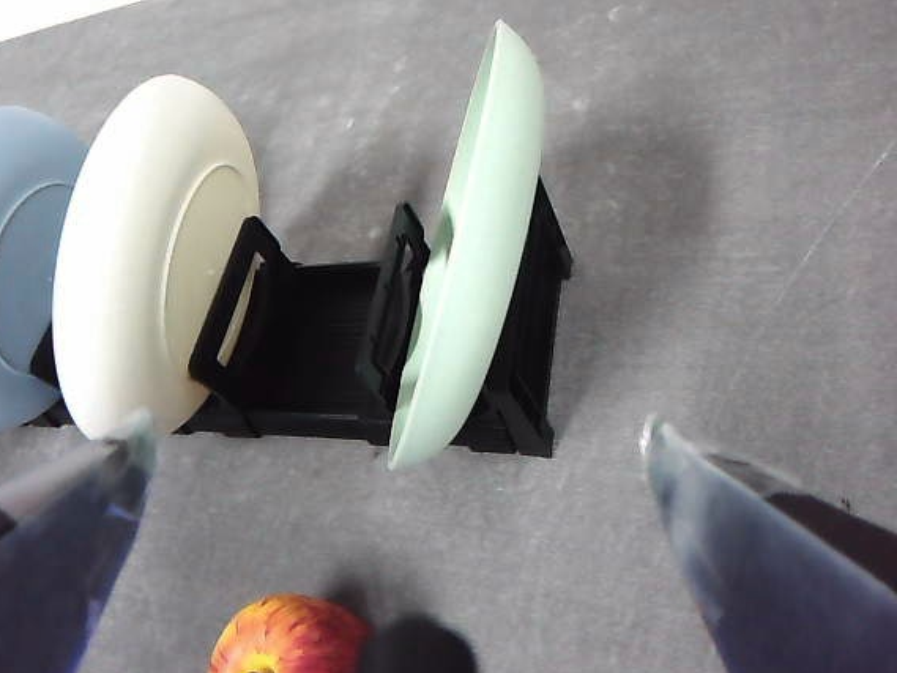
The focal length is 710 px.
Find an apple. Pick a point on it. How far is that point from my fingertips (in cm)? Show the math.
Where the fingertips would meet: at (404, 436), depth: about 13.4 cm
Apple: at (289, 635), depth: about 28.8 cm
Forward = object depth - fingertip depth = 28.8 - 13.4 = 15.4 cm
Right of the fingertips: about -4.7 cm
Down from the fingertips: about 11.0 cm
Total distance = sqrt(forward^2 + right^2 + down^2) = sqrt(15.4^2 + (-4.7)^2 + 11.0^2) = 19.5 cm
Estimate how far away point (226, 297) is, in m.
0.401
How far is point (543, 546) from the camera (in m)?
0.332
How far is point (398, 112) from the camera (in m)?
0.539
